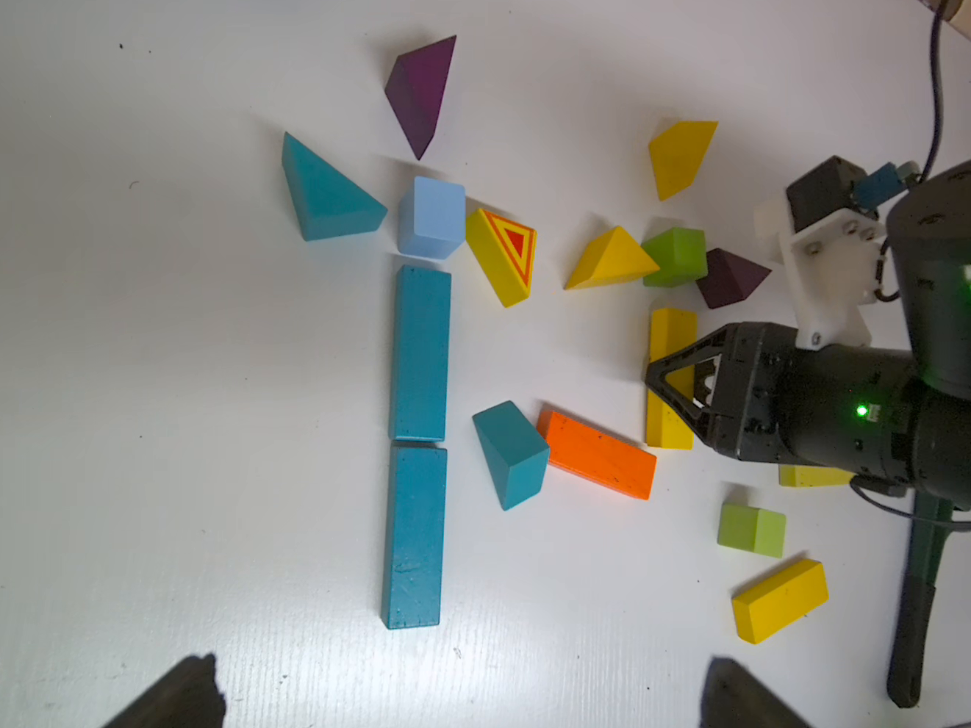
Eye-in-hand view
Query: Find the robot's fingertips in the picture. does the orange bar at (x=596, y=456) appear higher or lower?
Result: Higher
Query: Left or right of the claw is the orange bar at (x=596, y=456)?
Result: Right
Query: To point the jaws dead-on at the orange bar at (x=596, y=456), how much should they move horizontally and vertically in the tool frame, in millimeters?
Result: Right 87 mm, then down 81 mm
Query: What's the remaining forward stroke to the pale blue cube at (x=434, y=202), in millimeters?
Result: 216 mm
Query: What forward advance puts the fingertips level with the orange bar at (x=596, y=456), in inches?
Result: 8.0 in
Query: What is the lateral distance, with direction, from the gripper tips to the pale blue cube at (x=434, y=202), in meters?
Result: Left 0.013 m
